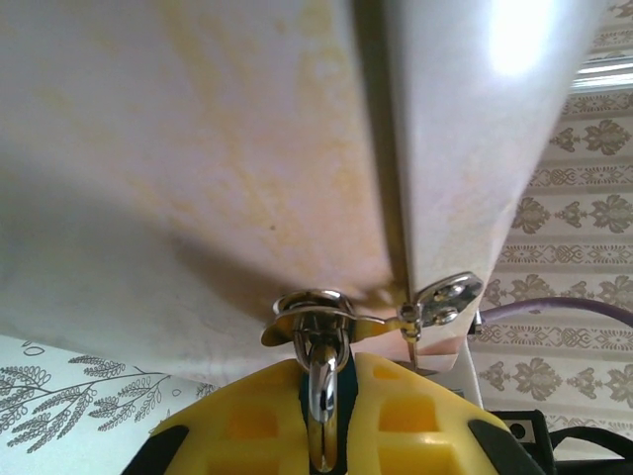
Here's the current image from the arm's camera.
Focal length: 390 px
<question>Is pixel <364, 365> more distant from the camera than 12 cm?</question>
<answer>Nope</answer>
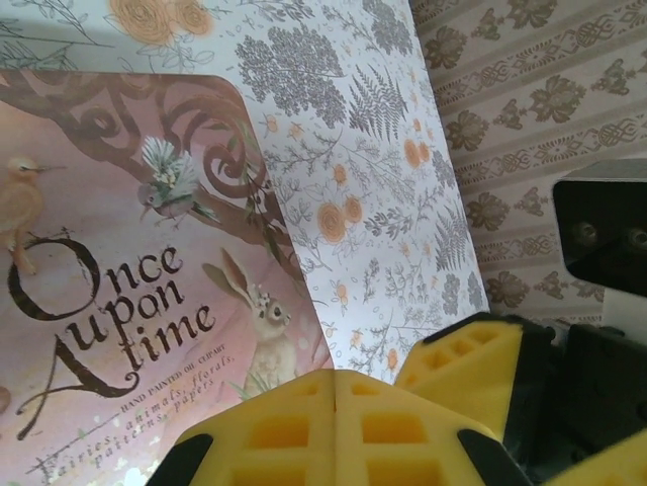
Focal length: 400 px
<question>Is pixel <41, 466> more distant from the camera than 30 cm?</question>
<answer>Nope</answer>
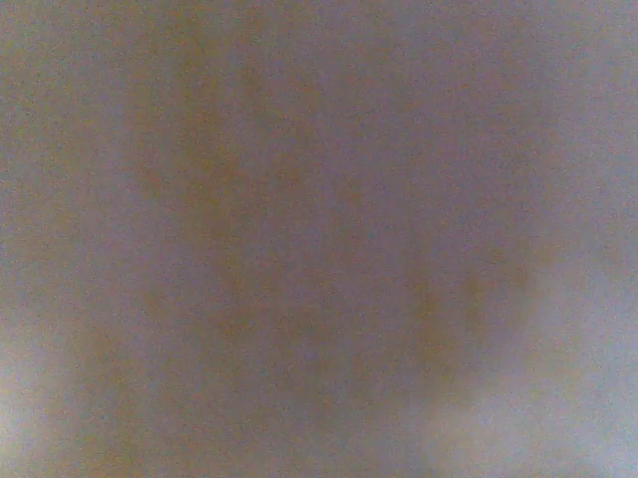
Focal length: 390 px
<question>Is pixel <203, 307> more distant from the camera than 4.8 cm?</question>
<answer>Nope</answer>
